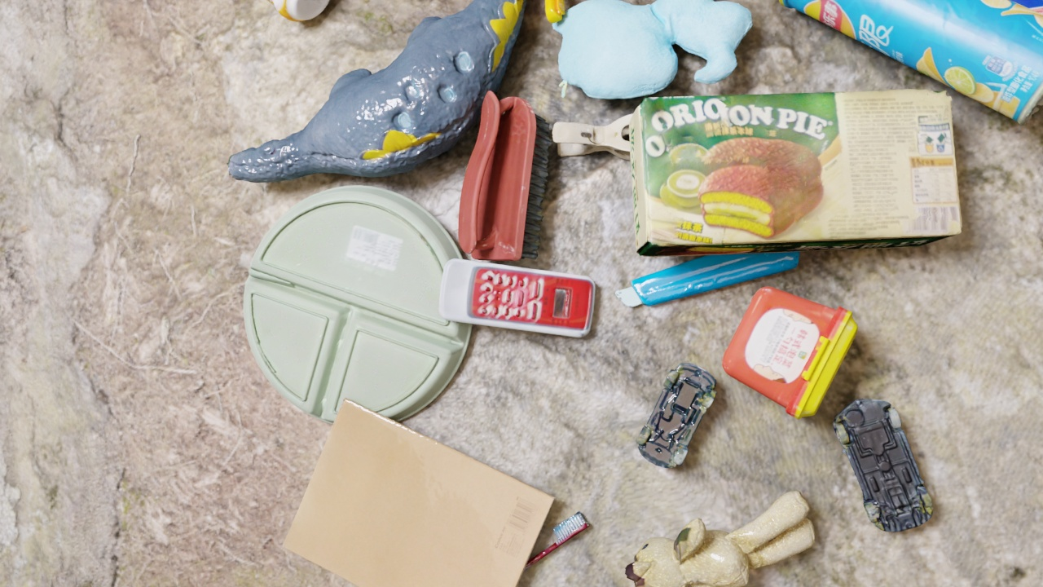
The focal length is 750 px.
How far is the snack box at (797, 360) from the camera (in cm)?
59.3
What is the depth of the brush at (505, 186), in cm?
65.4
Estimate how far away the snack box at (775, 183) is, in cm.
58.2
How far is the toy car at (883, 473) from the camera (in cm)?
59.1
